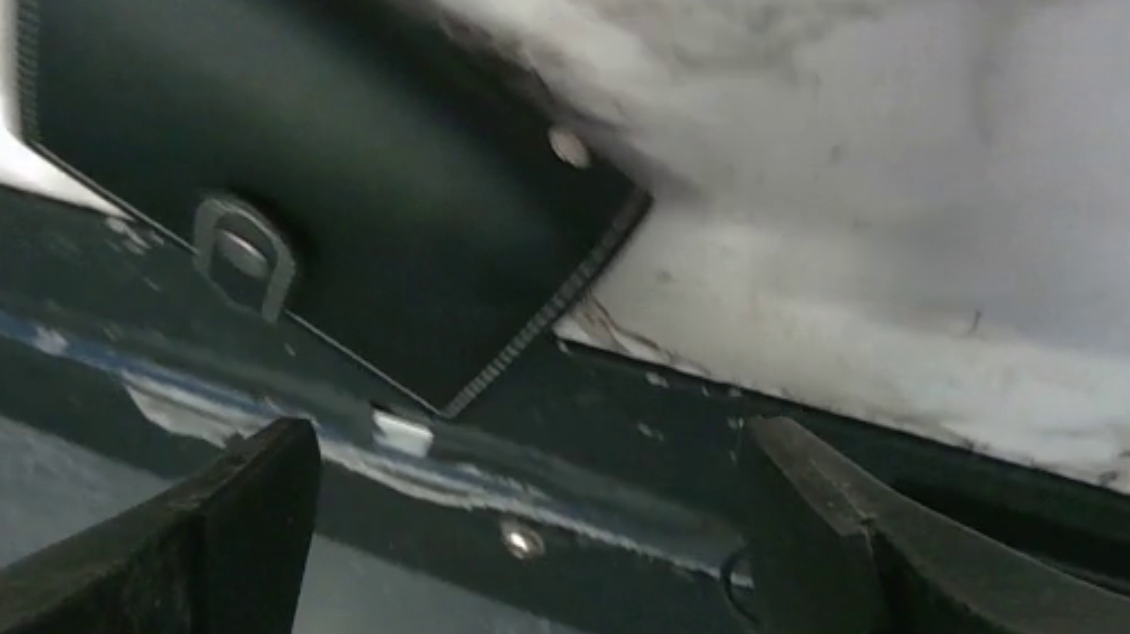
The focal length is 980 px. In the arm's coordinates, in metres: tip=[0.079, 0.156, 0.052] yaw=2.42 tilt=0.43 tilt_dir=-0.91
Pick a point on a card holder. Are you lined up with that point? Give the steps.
Card holder: at (272, 110)
Spot straight below the gripper: (632, 257)
Offset right in the image ≈ -0.054 m
Offset up in the image ≈ 0.031 m
Image right, in the arm's axes = (cos(yaw), sin(yaw)) = (cos(2.42), sin(2.42)) = (-0.751, 0.661)
Image up, in the arm's axes = (-sin(yaw), cos(yaw)) = (-0.661, -0.751)
Move = offset right × image right + offset up × image up = -0.054 × (-0.751, 0.661) + 0.031 × (-0.661, -0.751) = (0.020, -0.059) m
New position = tip + move = (0.079, 0.156) + (0.020, -0.059) = (0.099, 0.097) m
Length of the move = √(0.020² + (-0.059)²) = 0.062 m
Lined up (within 0.02 m)? 0.062 ≥ 0.02, so no
